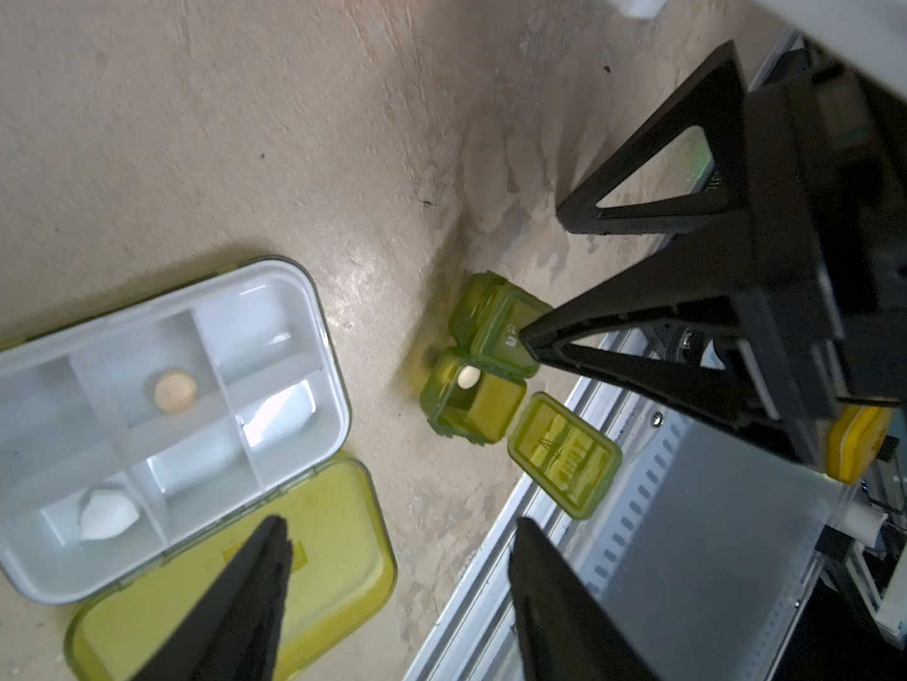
Operator: After turning the image 90 degrees clockwise, is the dark green pillbox at 480,377 above or below the yellow-green pillbox at 335,522?
Robot: Below.
Operator: To stop the yellow-green pillbox at 335,522 from being pushed sideways into the dark green pillbox at 480,377, which side of the yellow-green pillbox at 335,522 should a stopper go on, right or left, as the camera sees it?
Robot: Right.
